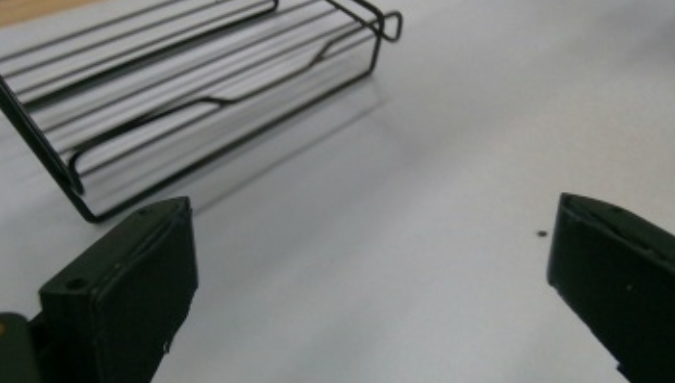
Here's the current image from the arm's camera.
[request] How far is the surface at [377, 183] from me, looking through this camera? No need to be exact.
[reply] 230 mm
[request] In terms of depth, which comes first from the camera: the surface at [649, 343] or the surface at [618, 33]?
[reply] the surface at [649, 343]
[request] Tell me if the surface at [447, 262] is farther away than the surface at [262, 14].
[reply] no
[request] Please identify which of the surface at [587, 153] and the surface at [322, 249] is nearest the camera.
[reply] the surface at [322, 249]
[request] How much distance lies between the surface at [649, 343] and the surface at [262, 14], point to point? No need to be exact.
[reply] 327 mm
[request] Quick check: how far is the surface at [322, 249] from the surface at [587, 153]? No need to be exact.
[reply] 180 mm
